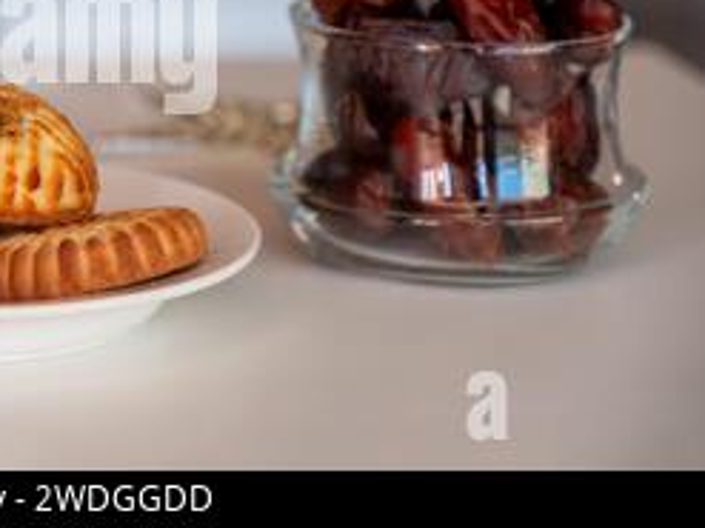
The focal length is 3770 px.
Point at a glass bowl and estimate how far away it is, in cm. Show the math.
Location: (458, 152)
Edges: (295, 144), (643, 175)
Size in pixels = sqrt((643 - 295)**2 + (175 - 144)**2) = 349 px
Real size ~ 9.5 cm
Distance = focal length * real size / size in pixels = 3770 * 9.5 / 349 = 102.6 cm
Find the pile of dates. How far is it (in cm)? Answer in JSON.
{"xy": [460, 84], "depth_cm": 100.5}
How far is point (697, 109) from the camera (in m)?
1.28
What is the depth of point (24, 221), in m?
0.96
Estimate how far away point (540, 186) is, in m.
1.01
